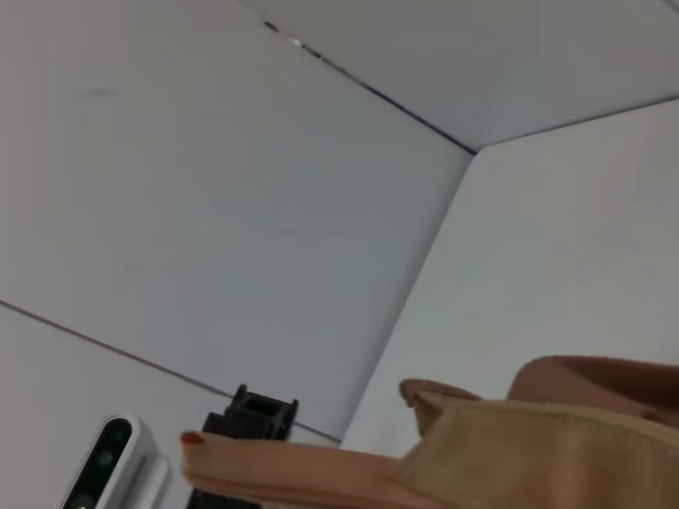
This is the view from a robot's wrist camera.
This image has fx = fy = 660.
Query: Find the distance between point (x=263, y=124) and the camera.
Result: 793 mm.
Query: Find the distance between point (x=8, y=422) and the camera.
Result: 709 mm.
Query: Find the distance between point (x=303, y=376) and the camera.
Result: 819 mm.
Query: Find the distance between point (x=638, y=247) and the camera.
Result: 512 mm.
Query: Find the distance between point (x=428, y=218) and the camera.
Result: 868 mm.
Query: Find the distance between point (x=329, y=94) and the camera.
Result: 819 mm.
